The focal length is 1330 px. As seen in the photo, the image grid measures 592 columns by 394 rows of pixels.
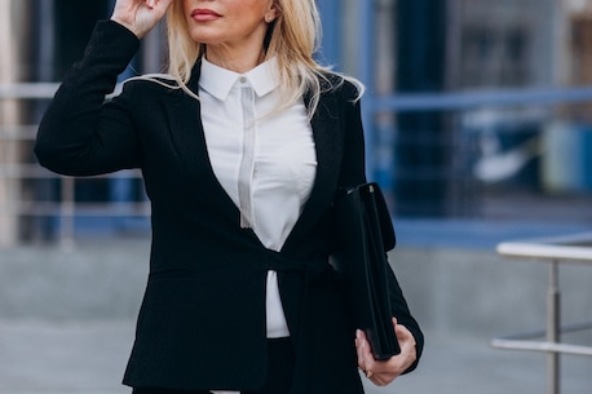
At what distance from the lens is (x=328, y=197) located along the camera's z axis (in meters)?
2.70

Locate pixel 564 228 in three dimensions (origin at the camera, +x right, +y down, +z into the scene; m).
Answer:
(1.71, 0.20, 8.45)

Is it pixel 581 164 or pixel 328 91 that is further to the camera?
pixel 581 164

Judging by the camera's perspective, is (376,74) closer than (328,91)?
No

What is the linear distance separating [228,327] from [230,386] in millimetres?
117

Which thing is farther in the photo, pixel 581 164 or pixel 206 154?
pixel 581 164

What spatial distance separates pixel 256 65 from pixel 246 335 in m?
0.60

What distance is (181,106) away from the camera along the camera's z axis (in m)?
2.69

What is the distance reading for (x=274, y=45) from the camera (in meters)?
2.84

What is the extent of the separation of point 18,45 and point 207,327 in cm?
757

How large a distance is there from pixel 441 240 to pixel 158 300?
6372mm

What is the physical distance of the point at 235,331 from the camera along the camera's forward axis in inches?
103

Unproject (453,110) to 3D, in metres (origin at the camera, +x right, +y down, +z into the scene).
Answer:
(1.21, -0.67, 10.24)

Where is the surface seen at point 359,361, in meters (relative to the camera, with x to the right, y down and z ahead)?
(0.13, 0.33, 2.67)

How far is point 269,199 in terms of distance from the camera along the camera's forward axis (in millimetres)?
2676

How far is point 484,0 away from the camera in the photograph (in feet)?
34.8

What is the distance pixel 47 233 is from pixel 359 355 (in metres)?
7.39

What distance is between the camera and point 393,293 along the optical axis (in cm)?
280

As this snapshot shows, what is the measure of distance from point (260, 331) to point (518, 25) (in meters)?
8.27

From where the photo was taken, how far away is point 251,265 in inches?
104

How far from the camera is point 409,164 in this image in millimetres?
10179
